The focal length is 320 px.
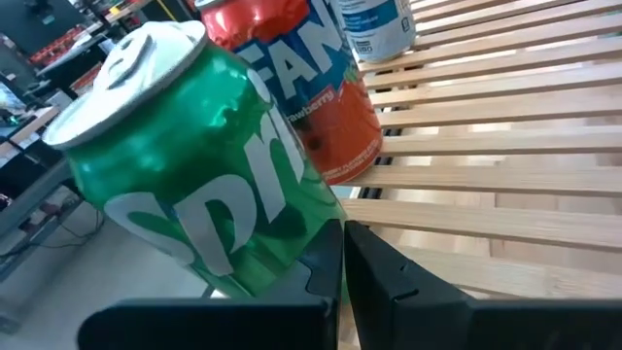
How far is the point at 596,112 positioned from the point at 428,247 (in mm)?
112

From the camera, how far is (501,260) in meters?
0.13

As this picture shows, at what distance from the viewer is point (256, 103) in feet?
0.31

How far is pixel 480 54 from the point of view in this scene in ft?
0.79

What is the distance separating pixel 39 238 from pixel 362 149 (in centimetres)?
296.4

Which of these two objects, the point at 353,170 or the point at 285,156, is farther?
the point at 353,170

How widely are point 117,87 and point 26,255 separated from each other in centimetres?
303.9

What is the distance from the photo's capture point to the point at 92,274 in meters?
2.07

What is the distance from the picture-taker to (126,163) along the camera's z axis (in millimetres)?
82

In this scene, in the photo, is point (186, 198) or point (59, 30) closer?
point (186, 198)

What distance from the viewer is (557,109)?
17.1 centimetres

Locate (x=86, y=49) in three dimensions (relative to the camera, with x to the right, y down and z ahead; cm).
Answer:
(-187.8, -106.2, 256.7)

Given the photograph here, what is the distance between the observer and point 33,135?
2066mm

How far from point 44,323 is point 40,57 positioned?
6.360 ft

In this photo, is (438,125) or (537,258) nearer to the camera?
(537,258)

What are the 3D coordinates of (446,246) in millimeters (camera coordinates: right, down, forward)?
(65, 34, 154)

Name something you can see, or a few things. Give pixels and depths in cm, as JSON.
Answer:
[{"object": "Sprite can", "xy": [203, 185], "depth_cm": 8.8}]

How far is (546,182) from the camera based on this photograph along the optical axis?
0.15m
